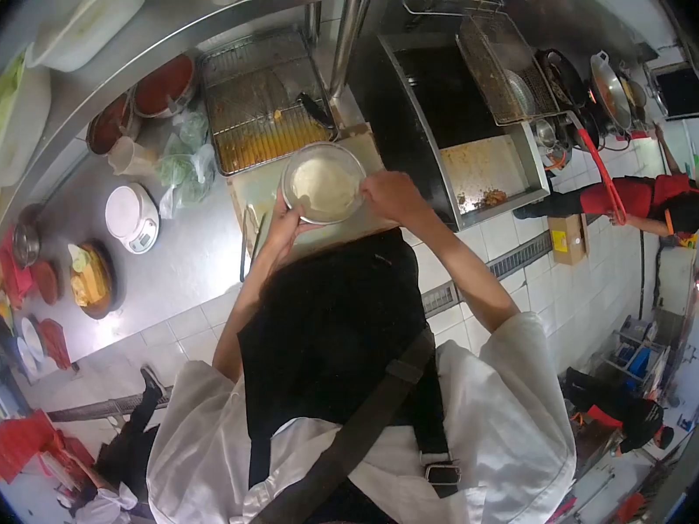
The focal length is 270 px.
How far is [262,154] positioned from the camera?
1.911ft

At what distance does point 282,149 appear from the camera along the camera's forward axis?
0.583 meters

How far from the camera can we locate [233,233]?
60.0cm

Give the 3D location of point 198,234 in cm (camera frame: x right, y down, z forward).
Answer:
(-37.6, -7.0, 59.4)

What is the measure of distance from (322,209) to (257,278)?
8.80 inches

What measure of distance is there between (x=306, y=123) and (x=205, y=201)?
1.024 ft

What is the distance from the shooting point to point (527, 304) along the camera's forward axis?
166.7 centimetres

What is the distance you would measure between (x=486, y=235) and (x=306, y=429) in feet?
5.616

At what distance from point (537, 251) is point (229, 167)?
6.677 feet

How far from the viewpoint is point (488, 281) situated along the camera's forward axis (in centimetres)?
39.9

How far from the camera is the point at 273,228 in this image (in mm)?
483

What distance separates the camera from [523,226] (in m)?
1.603

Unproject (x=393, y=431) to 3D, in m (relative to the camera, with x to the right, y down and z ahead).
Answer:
(0.037, 0.142, 0.190)

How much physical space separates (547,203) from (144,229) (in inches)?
89.77

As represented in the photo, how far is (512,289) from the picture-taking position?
168.1 centimetres

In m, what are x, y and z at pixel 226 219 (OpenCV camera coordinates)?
(-0.296, -0.102, 0.597)

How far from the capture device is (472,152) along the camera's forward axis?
2.351 ft
